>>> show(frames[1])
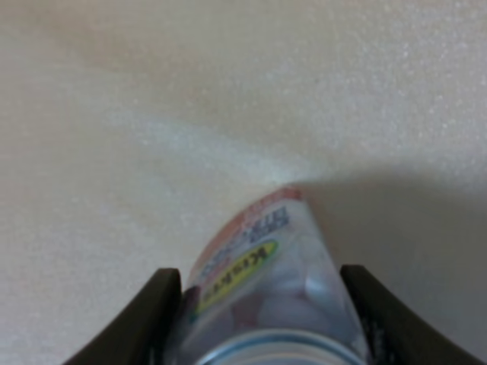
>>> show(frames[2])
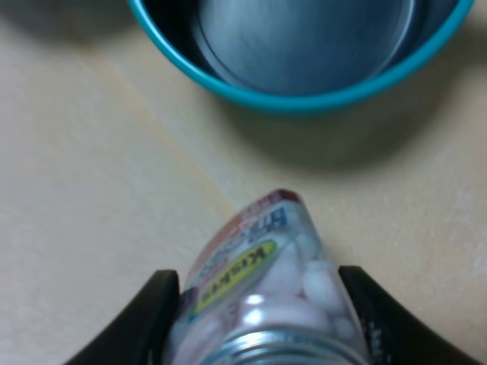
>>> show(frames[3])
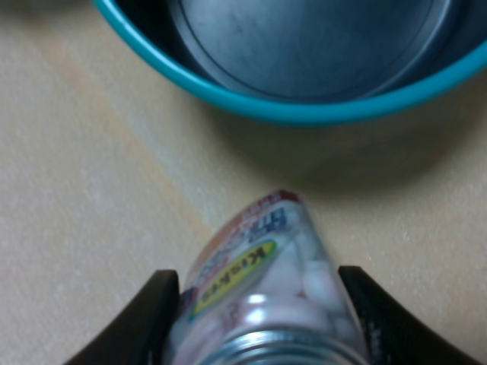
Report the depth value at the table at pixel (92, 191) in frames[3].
roughly 16.4 cm
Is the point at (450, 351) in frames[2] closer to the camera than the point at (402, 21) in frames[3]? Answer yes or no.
yes
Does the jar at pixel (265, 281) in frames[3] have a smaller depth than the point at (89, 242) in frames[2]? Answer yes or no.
yes
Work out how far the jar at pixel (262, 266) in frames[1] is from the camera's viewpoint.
roughly 9.5 cm
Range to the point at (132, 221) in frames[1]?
roughly 15.0 cm
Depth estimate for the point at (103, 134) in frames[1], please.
roughly 14.5 cm
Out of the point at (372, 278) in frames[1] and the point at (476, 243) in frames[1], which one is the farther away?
the point at (476, 243) in frames[1]
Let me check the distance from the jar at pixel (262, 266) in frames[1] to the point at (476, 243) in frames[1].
roughly 8.1 cm
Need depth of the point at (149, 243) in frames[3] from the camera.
roughly 16.4 cm
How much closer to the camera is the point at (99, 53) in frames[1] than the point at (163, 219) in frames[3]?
2.3 cm
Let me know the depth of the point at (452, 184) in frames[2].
roughly 18.9 cm
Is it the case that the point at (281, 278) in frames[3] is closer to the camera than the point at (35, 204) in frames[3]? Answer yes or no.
yes
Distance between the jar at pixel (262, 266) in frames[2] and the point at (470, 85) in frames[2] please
roughly 13.9 cm
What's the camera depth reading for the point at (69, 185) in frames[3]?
roughly 16.5 cm
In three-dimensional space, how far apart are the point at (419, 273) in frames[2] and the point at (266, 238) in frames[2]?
roughly 11.4 cm
